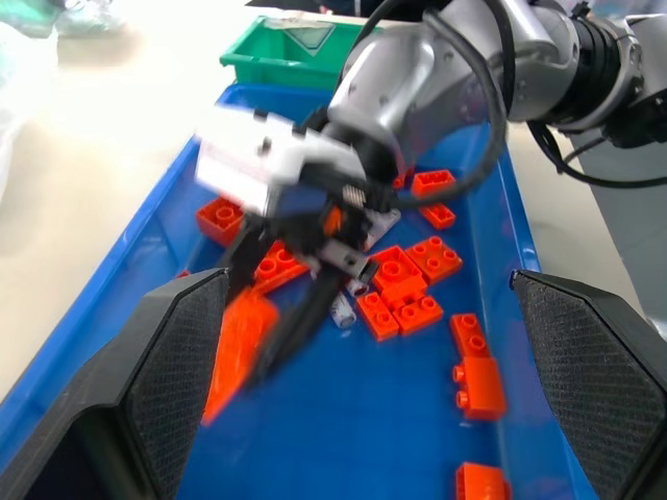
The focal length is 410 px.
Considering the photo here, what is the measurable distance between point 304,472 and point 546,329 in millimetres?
159

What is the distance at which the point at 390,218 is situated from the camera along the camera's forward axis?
0.310 m

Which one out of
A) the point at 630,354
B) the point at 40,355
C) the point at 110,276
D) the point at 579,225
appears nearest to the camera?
the point at 630,354

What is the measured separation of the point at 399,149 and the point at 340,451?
15.5 cm

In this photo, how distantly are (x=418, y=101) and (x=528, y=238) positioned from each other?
0.109 m

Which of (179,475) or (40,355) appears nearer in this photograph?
(179,475)

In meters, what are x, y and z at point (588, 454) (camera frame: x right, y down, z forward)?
(0.045, 0.036, 0.072)

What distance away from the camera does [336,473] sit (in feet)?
0.660

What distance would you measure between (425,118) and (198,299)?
0.155m

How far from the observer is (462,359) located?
0.232 meters

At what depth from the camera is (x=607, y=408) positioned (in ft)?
0.217

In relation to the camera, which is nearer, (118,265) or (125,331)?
(125,331)

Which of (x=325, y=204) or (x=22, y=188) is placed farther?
(x=22, y=188)

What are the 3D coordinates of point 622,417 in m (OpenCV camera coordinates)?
(0.045, 0.025, 0.062)

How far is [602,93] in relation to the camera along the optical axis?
9.44 inches

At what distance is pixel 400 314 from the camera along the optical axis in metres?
0.254

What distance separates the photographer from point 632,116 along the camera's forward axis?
245 mm

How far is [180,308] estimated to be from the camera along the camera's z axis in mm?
73

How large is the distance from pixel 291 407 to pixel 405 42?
0.193m

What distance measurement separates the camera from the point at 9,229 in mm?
314

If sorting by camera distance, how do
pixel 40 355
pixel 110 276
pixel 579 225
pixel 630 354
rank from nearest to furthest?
pixel 630 354
pixel 40 355
pixel 110 276
pixel 579 225

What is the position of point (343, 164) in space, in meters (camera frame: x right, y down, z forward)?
(0.004, -0.038, 0.176)

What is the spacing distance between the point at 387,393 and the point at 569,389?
16.1cm
